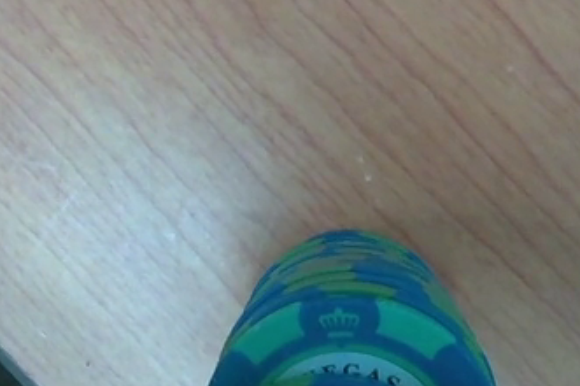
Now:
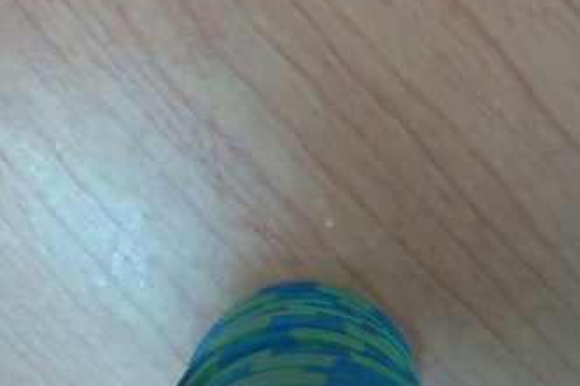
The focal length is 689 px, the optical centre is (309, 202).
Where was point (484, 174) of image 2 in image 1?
[502, 130]
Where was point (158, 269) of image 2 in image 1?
[220, 222]
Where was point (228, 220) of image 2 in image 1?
[280, 177]
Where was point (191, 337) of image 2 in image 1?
[248, 282]
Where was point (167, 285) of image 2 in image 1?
[228, 236]
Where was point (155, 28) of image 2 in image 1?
[216, 15]
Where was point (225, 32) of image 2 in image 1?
[275, 15]
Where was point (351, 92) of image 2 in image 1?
[384, 62]
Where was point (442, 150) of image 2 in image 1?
[464, 110]
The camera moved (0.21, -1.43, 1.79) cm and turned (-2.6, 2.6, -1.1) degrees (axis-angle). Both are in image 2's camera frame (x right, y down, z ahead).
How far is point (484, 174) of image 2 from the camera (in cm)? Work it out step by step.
Same point in image 1: (502, 130)
Lens distortion: small
Corrected for the turn = (502, 130) rotated by (2.6, -2.6, 1.1) degrees = (471, 103)
Disparity in y = 103 − 174 = -71 px
Pixels from centre = 103 − 202 = -99 px
Depth = (focal length × move down − pixels from centre × move ahead) / disparity = (689 × (-1.43) − (-99) × 1.79) / (-71) = (-985.27 − (-177.21)) / (-71) = -808.06 / (-71) = 11.4 cm
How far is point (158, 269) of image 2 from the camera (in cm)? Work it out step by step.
Same point in image 1: (220, 222)
Lens distortion: small
Corrected for the turn = (220, 222) rotated by (2.6, -2.6, 1.1) degrees = (188, 189)
Disparity in y = 189 − 269 = -80 px
Pixels from centre = 189 − 202 = -13 px
Depth = (focal length × move down − pixels from centre × move ahead) / disparity = (689 × (-1.43) − (-13) × 1.79) / (-80) = (-985.27 − (-23.27)) / (-80) = -962 / (-80) = 12.0 cm
